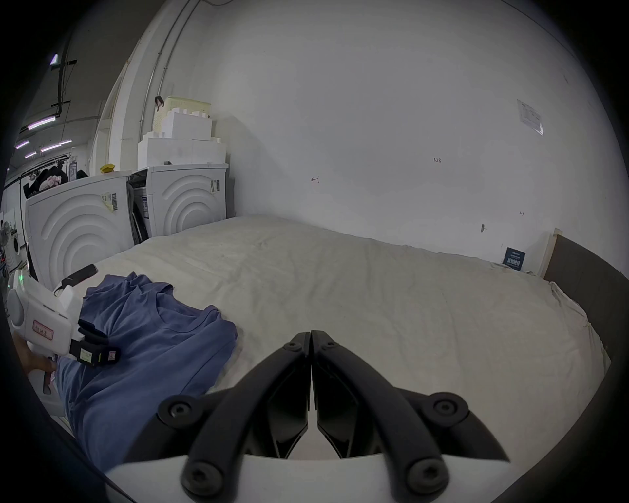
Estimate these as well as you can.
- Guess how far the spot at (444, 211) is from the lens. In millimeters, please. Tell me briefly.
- The camera is separated from the spot at (444, 211) by 802 millimeters.
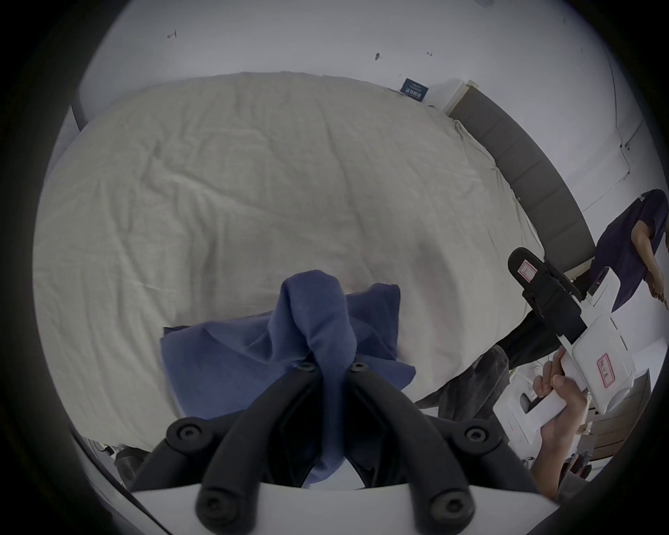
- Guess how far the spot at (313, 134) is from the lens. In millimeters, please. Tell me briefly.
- The camera is separated from the spot at (313, 134) by 368 millimeters.
